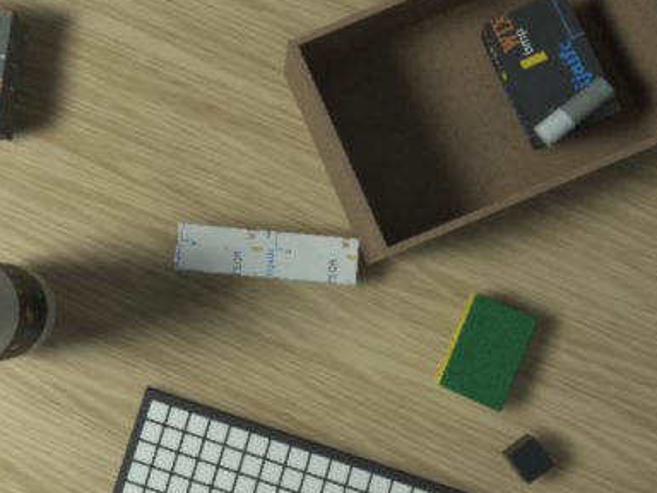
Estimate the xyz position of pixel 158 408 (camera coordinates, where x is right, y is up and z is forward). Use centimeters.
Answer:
(-15.5, -14.7, 95.3)

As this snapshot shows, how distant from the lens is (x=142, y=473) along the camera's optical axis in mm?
949

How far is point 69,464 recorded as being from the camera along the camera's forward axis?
961 mm

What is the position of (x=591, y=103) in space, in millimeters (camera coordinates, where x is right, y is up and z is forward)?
(223, 123, 912)

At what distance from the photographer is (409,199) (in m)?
0.995

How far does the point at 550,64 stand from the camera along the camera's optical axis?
93.5cm

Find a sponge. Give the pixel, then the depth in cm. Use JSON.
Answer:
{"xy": [486, 351], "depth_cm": 96.5}

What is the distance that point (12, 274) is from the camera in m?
0.839

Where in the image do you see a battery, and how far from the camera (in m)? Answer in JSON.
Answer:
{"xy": [574, 112], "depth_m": 0.913}

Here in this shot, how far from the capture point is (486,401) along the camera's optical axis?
3.156 feet

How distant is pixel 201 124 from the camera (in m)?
0.988

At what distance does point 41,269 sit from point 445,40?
445mm

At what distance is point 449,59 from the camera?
39.59 inches
